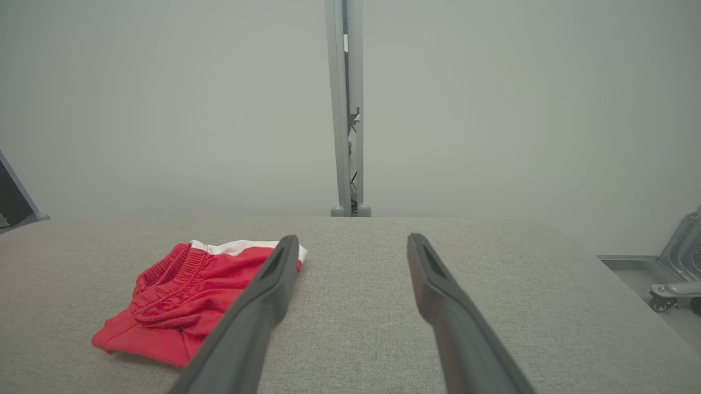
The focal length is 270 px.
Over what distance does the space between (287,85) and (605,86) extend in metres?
0.72

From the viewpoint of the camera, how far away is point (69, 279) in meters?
0.34

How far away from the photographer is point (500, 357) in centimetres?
5.9

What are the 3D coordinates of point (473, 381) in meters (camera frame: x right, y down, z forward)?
(0.026, 0.034, 0.056)

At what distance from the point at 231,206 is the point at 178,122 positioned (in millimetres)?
253

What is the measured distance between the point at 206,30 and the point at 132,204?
552mm

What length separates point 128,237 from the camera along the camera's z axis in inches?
16.85

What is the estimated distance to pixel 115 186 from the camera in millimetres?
774

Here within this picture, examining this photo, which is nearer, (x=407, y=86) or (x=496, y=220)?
(x=496, y=220)

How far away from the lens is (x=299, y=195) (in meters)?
0.77

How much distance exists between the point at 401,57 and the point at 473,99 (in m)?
0.19

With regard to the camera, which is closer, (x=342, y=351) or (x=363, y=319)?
(x=342, y=351)

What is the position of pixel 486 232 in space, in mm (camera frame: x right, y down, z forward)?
(216, 21, 425)

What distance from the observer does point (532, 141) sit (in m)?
0.65

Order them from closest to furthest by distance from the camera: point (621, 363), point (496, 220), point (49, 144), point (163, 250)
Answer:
point (621, 363), point (163, 250), point (496, 220), point (49, 144)

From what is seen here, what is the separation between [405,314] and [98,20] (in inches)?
34.22

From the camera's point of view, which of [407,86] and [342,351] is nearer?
[342,351]

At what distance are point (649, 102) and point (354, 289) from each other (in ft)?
2.67

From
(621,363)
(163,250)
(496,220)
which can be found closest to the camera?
(621,363)

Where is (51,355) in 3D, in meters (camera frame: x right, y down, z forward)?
(-0.287, 0.131, 0.243)

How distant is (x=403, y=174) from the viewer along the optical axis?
0.73 m

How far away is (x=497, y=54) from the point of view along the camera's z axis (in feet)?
1.86

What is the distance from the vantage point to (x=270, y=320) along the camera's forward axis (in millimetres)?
79
